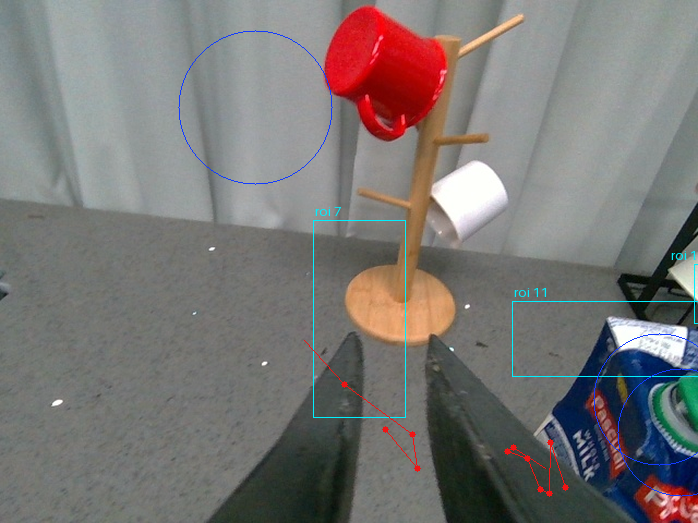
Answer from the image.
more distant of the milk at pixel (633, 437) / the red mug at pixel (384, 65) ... The red mug.
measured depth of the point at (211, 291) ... 523 millimeters.
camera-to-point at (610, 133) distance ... 517 millimeters.
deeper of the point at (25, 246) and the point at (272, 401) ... The point at (25, 246).
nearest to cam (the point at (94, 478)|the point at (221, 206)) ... The point at (94, 478).
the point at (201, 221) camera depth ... 648 millimeters.
